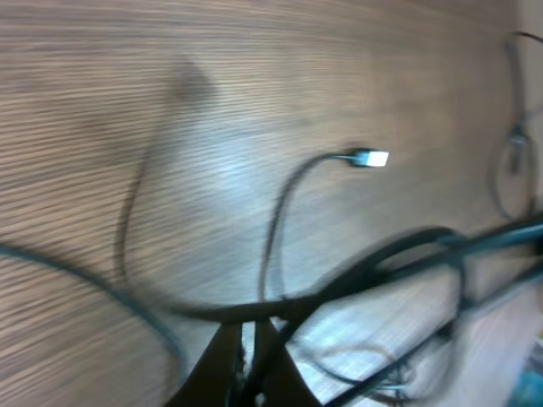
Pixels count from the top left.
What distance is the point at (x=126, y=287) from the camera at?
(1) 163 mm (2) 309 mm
1
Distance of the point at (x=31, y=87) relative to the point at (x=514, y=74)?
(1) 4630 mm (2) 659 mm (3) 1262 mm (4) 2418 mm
2
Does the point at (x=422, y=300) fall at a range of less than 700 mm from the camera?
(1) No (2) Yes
2
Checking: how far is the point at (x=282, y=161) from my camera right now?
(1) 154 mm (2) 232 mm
2
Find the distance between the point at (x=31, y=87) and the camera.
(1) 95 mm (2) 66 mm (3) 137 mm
3
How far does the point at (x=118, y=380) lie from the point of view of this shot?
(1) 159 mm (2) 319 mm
1
